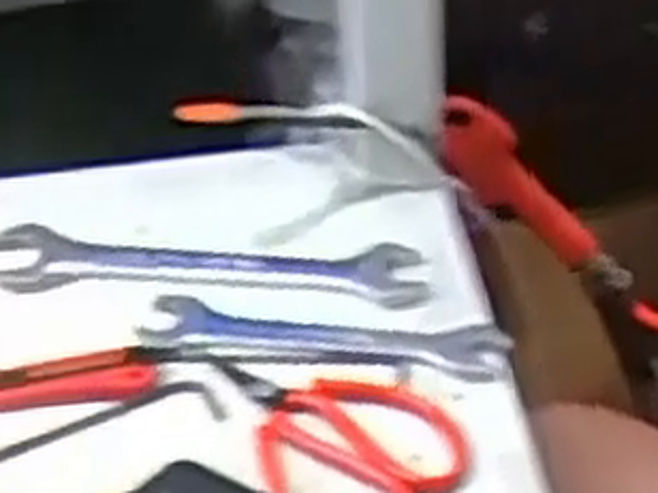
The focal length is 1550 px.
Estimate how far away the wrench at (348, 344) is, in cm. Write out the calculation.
Opposite edges: (142, 327), (511, 363)
Physical size across the line of sight ~ 16.2 cm
Size in pixels = sqrt((511 - 142)**2 + (363 - 327)**2) = 371 px
Depth = focal length * physical size / size in pixels = 1550 * 16.2 / 371 = 67.7 cm
